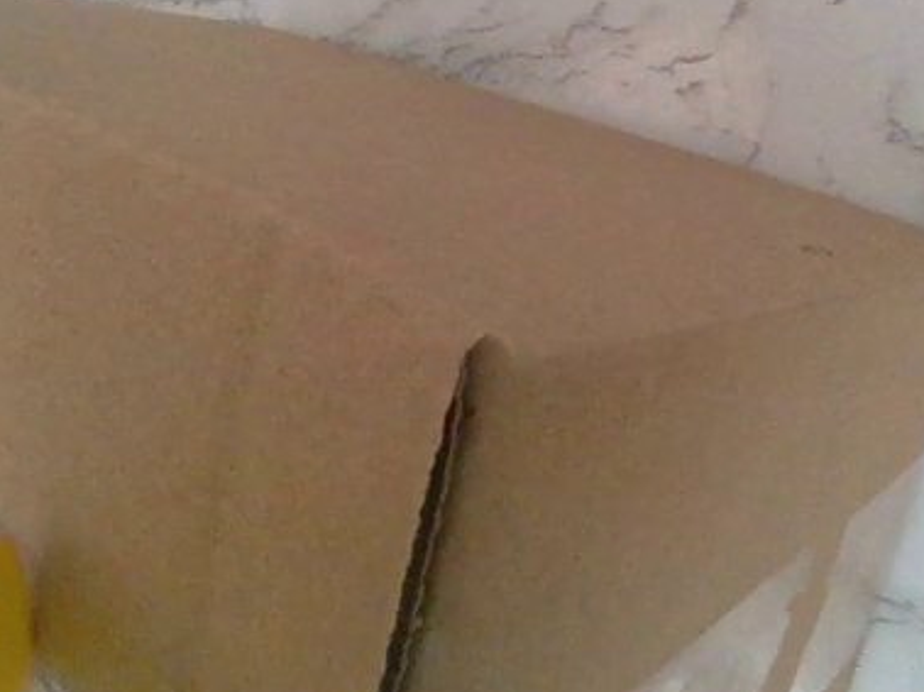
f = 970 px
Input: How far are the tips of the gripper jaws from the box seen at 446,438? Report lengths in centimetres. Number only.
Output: 4
